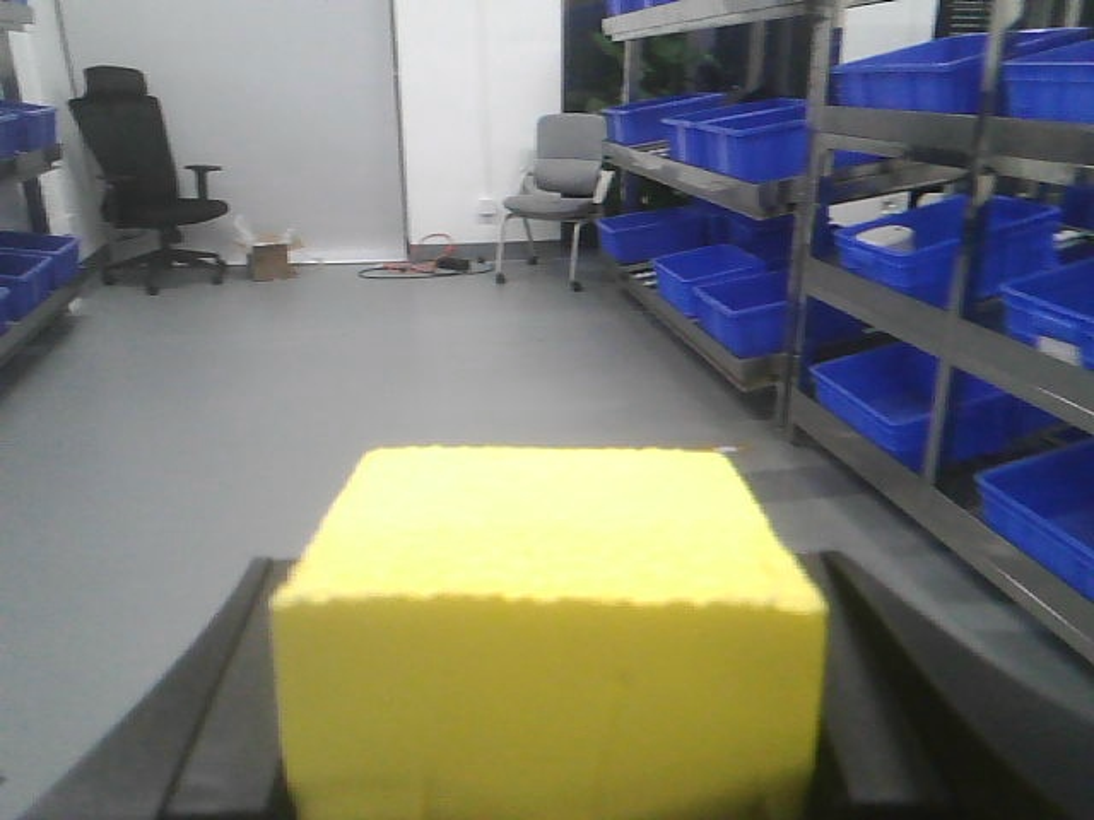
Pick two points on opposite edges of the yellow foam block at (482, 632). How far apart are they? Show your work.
True size ~ 4.8 cm
Endpoints: (272, 632), (826, 632)
Size in pixels = 826 - 272 = 554 px
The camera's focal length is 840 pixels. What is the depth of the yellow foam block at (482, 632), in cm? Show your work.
Distance = focal length * true size / size in pixels = 840 * 4.8 / 554 = 7.3 cm
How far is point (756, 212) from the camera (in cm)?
251.7
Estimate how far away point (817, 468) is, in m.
2.396
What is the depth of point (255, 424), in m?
2.730
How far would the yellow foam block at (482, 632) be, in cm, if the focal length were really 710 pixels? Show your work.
Distance = focal length * true size / size in pixels = 710 * 4.8 / 554 = 6.2 cm
